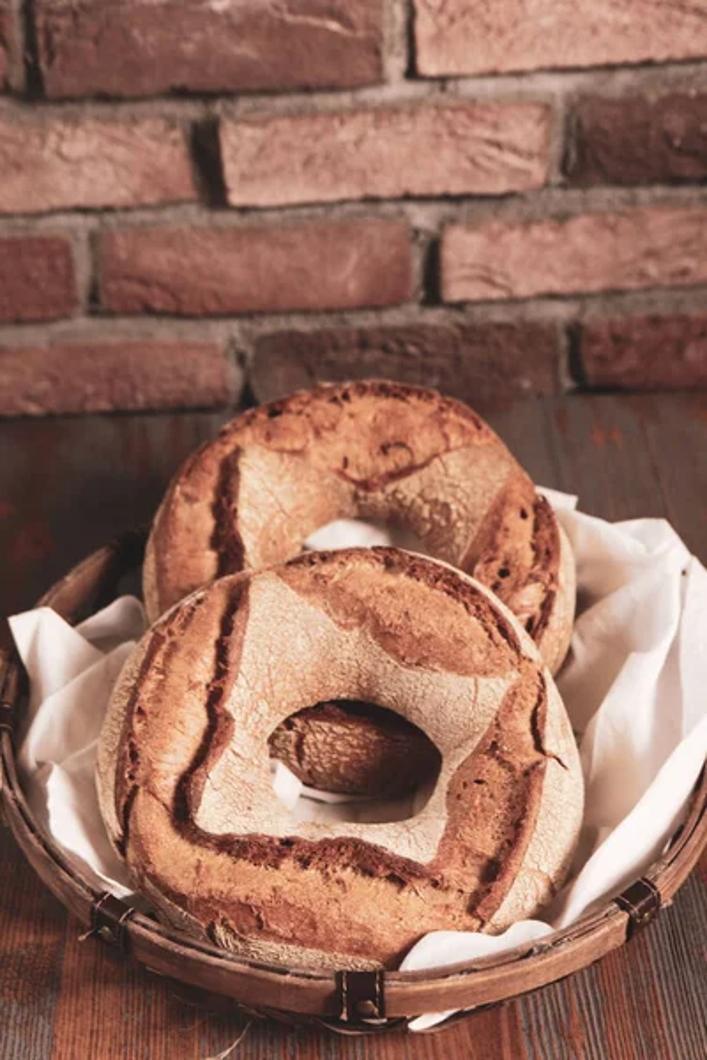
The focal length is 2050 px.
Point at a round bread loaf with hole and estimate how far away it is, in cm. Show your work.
Location: (299, 665)
Opposite edges: (98, 760), (578, 764)
Size in the image = sqrt((578 - 98)^2 + (764 - 760)^2) = 480 px
Real size: about 25.1 cm
Distance = focal length * real size / size in the image = 2050 * 25.1 / 480 = 107.2 cm
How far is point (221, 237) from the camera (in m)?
1.431
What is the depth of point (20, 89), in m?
1.361
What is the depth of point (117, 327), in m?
1.478
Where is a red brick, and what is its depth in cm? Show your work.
Location: (384, 154)
Opposite edges: (225, 161), (547, 143)
Size in the image = sqrt((547 - 225)^2 + (161 - 143)^2) = 323 px
Real size: about 21.9 cm
Distance = focal length * real size / size in the image = 2050 * 21.9 / 323 = 139.0 cm
